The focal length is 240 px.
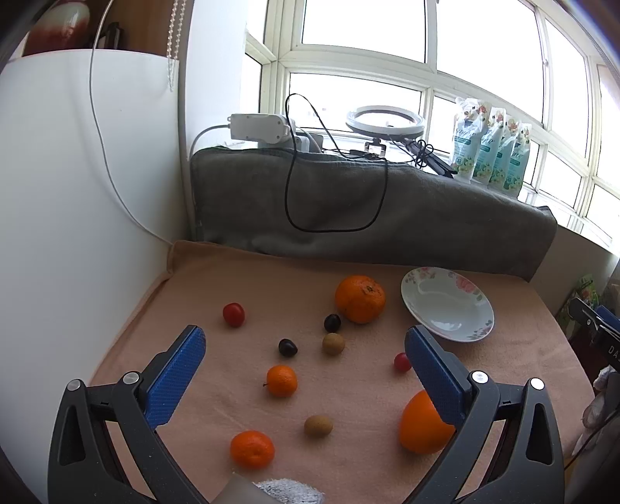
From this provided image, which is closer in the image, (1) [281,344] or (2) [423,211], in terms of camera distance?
(1) [281,344]

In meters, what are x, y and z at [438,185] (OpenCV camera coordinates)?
(0.222, -0.121, 0.343)

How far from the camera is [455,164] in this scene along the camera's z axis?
0.493 meters

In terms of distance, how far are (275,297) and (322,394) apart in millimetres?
170

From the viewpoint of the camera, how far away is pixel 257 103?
875 mm

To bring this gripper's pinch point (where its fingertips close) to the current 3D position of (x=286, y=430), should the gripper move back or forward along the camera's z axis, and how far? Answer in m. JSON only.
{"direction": "forward", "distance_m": 0.064}

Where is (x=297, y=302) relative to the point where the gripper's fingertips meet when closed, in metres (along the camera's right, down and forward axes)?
(-0.013, 0.032, 0.226)

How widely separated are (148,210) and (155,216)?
0.022 meters

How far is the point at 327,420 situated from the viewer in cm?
19.2

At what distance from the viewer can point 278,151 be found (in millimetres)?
362

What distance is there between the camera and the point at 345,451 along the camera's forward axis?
17.5cm

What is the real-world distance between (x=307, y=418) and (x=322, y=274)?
0.817ft

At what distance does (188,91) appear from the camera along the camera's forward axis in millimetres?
310

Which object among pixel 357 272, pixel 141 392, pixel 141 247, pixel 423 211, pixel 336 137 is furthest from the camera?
pixel 336 137

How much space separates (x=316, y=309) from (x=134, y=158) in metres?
0.347

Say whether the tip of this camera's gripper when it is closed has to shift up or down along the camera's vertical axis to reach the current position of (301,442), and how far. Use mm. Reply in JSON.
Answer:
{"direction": "down", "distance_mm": 147}

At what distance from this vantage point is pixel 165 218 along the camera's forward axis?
0.356 m

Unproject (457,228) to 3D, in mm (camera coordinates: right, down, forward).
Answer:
(278, -54, 371)

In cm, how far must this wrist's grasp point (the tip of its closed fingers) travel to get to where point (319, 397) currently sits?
15.6

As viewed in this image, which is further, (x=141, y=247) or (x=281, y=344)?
(x=141, y=247)

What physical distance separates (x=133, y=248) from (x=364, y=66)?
1075mm

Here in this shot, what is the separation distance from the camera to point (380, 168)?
353 millimetres

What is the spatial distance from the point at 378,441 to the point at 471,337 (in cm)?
20.0

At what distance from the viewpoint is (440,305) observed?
354mm

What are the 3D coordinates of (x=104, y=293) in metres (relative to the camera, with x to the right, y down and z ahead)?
(-0.260, 0.046, 0.224)

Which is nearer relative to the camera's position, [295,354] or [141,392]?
[141,392]

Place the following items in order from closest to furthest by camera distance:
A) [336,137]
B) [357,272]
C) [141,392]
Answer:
[141,392] → [357,272] → [336,137]
